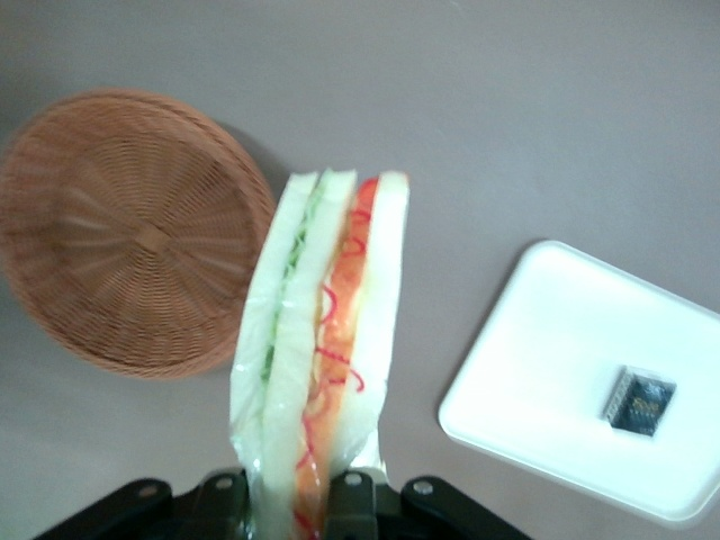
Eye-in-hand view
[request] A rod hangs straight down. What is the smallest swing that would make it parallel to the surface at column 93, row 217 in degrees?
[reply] 89
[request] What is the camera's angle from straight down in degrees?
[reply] 14
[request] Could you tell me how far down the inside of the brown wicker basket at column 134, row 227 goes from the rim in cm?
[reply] 4.1
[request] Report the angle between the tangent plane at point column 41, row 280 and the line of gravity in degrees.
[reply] 36
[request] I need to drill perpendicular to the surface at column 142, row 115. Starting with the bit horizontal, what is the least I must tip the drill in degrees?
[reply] 28
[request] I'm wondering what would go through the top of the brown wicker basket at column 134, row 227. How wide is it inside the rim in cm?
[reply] 27.2
